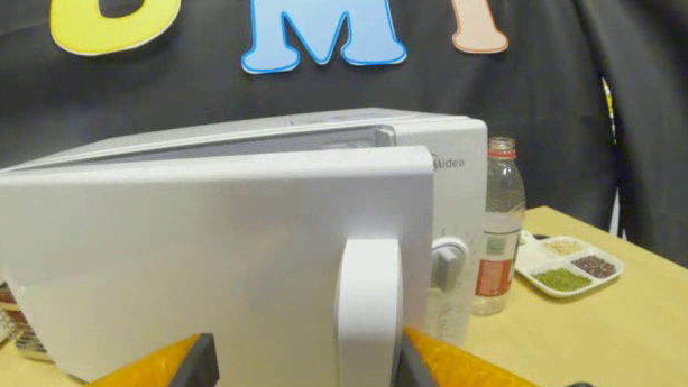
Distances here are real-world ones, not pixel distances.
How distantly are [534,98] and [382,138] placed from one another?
31.10 inches

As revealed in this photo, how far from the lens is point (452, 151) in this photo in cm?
25.3

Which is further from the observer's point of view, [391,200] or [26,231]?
[26,231]

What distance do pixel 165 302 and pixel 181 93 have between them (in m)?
0.573

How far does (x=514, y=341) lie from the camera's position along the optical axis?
0.349m

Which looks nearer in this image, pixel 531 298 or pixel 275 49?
pixel 531 298

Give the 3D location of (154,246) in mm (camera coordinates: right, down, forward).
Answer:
(-90, 30, 153)

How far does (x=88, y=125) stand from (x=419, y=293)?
68.3cm

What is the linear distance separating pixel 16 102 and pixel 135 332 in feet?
2.195

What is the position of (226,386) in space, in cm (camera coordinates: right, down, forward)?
(-7.0, 14.2, 19.0)

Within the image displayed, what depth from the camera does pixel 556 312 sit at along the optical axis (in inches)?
15.07

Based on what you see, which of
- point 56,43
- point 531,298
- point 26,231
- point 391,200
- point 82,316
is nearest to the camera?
point 391,200

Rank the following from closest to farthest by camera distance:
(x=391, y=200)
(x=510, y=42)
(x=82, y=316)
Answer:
(x=391, y=200), (x=82, y=316), (x=510, y=42)

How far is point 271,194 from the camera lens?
0.457ft

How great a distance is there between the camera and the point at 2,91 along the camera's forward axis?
1.473ft

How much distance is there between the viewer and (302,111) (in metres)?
0.702

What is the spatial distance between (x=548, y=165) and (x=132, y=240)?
3.211 feet

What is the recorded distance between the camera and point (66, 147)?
1.753 ft

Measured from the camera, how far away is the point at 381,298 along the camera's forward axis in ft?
0.382

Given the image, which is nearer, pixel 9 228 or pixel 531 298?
pixel 9 228

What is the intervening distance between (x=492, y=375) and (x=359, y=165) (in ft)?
0.330

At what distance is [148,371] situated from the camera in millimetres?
97

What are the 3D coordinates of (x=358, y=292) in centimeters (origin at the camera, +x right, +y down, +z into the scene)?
(0.6, 3.8, 11.8)
